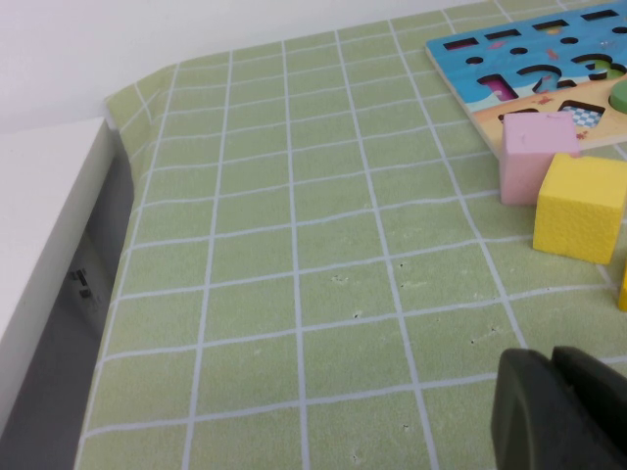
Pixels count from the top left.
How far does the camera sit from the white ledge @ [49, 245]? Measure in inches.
Approximately 17 inches.
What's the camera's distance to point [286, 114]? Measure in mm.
I'd say 510 millimeters.
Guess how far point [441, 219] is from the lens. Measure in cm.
38 centimeters, roughly.
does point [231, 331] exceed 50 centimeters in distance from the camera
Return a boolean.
false
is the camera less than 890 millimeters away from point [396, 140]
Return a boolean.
true
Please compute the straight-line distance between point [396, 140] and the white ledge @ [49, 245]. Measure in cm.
They're about 27 centimeters apart.
